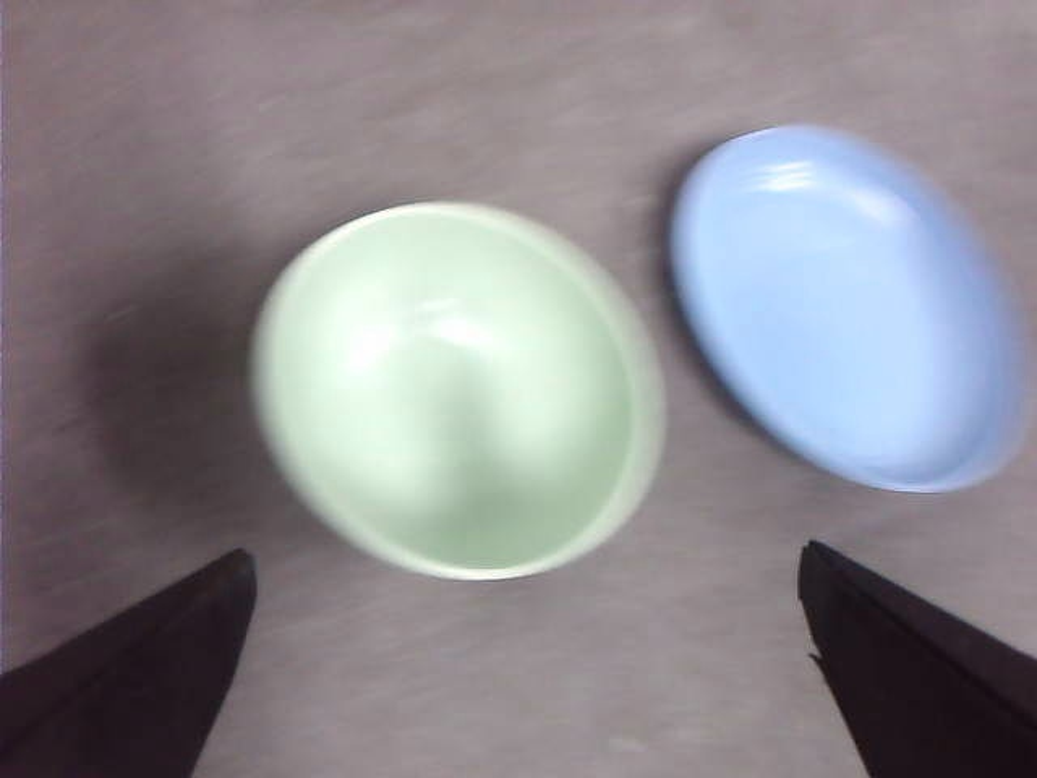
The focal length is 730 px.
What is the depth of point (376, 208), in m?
0.330
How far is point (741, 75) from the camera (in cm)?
44.5
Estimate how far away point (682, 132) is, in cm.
41.1
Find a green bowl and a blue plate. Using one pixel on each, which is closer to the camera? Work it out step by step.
Green bowl: pixel (459, 388), depth ≈ 31.6 cm
Blue plate: pixel (848, 307), depth ≈ 39.7 cm
Comparison: 31.6 < 39.7
Answer: green bowl
